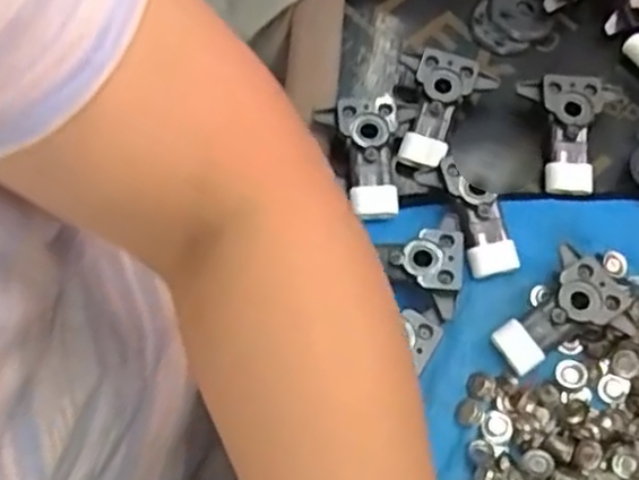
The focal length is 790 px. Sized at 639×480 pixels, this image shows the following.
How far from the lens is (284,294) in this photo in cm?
26.4

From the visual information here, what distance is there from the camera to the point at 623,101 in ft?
1.54

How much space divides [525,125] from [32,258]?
301 millimetres

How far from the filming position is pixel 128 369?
1.262ft

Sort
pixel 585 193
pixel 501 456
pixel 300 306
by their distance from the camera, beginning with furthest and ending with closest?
pixel 585 193 > pixel 501 456 > pixel 300 306

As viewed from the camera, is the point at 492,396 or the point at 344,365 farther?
the point at 492,396

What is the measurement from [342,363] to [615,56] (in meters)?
0.32

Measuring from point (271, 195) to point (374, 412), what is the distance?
83 millimetres

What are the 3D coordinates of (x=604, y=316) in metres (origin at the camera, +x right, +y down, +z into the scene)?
(0.143, 0.038, 0.396)

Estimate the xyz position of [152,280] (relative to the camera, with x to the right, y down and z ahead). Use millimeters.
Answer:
(-80, 19, 377)

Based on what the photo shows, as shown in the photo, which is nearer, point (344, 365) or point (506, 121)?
point (344, 365)

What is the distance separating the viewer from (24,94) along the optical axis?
22.1 cm

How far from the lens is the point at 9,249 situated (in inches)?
10.88

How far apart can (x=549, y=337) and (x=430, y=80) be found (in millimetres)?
158

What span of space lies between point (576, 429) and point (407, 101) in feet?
0.65

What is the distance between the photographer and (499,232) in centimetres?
42.7

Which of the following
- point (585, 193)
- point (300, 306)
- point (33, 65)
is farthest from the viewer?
point (585, 193)

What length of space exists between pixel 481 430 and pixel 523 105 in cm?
19.6

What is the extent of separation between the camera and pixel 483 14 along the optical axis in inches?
19.25

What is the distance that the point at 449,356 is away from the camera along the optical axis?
406 millimetres

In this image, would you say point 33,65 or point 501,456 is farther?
point 501,456

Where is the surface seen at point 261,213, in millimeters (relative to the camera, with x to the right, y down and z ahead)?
(-19, -9, 258)

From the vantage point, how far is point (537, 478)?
0.38 m
